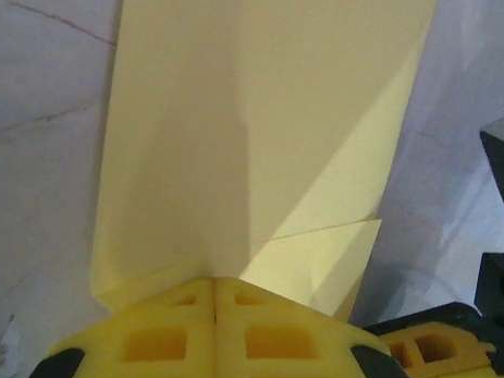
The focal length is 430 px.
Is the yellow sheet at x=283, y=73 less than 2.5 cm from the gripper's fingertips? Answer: no
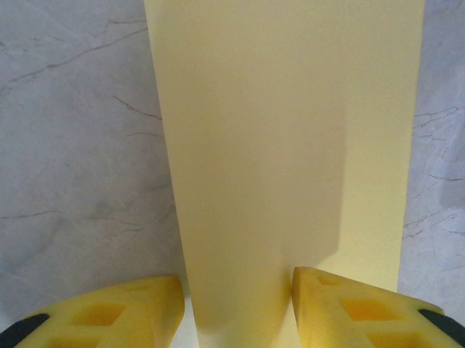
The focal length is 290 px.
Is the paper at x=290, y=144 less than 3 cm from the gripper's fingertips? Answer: no
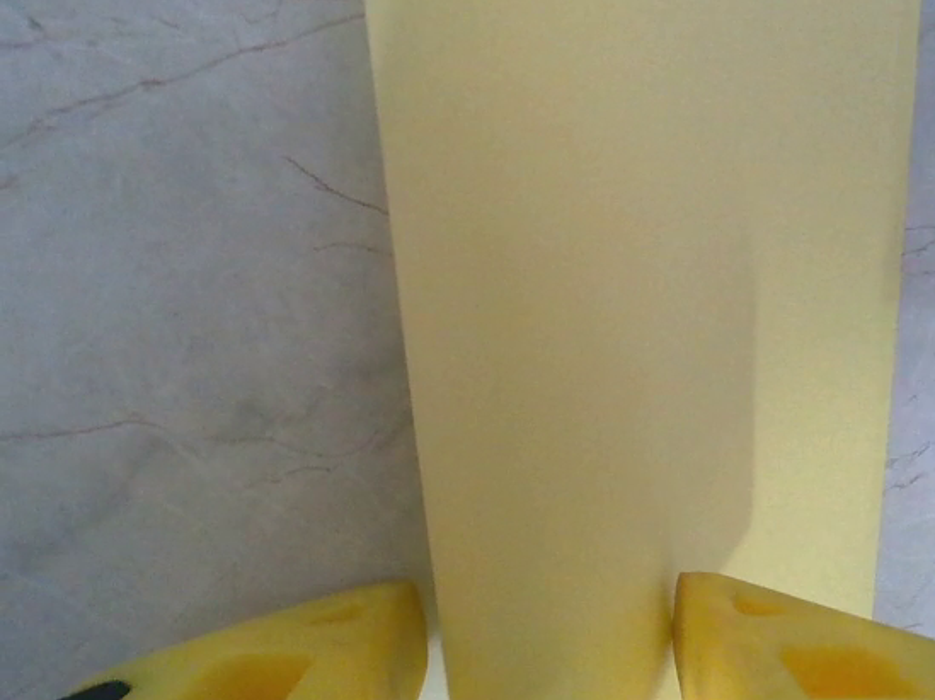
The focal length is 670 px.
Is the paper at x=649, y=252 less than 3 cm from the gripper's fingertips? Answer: no
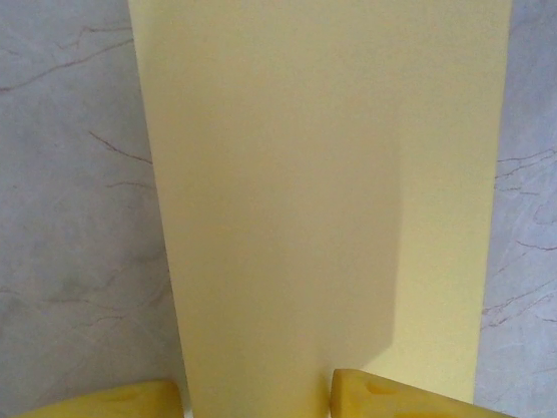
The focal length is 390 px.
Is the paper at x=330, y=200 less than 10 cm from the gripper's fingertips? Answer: yes
